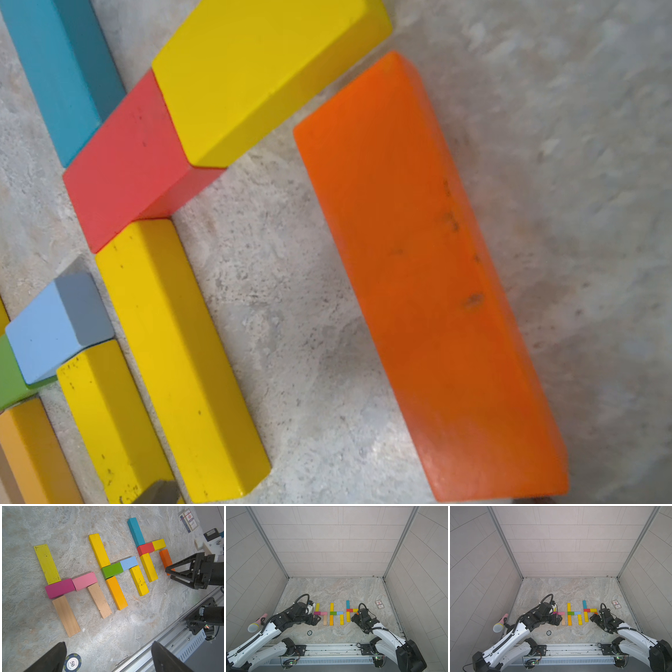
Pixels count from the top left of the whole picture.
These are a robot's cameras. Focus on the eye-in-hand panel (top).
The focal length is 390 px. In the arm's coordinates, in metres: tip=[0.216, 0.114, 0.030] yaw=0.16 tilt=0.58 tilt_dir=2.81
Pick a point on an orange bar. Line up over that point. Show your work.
Orange bar: at (426, 279)
Going straight down, the gripper lands at: (380, 447)
Error right in the image ≈ 0.017 m
Error up in the image ≈ 0.052 m
Image right, in the arm's axes = (cos(yaw), sin(yaw)) = (cos(0.16), sin(0.16)) = (0.987, 0.159)
Image up, in the arm's axes = (-sin(yaw), cos(yaw)) = (-0.159, 0.987)
Move = error right × image right + error up × image up = 0.017 × (0.987, 0.159) + 0.052 × (-0.159, 0.987) = (0.009, 0.054) m
Goal = tip + move = (0.216, 0.114) + (0.009, 0.054) = (0.225, 0.168) m
Distance to move = √(0.009² + 0.054²) = 0.055 m
Lined up to begin with (within 0.02 m)? 0.055 ≥ 0.02, so no
